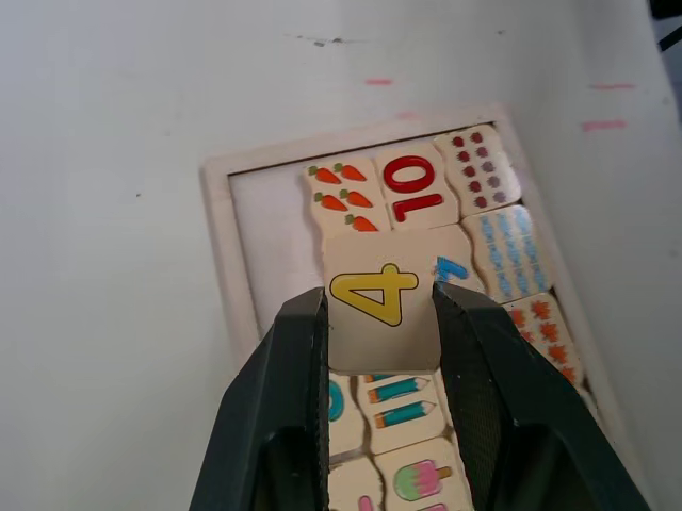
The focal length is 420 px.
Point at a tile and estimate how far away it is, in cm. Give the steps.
Location: (480, 172)
Opposite edges: (464, 129), (493, 209)
Apparent size = sqrt((493 - 464)^2 + (209 - 129)^2) = 85 px
Physical size ≈ 3.6 cm
Depth = focal length * physical size / apparent size = 420 * 3.6 / 85 = 17.8 cm
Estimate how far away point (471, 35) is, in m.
0.189
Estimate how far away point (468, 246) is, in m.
0.160
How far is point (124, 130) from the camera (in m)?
0.167
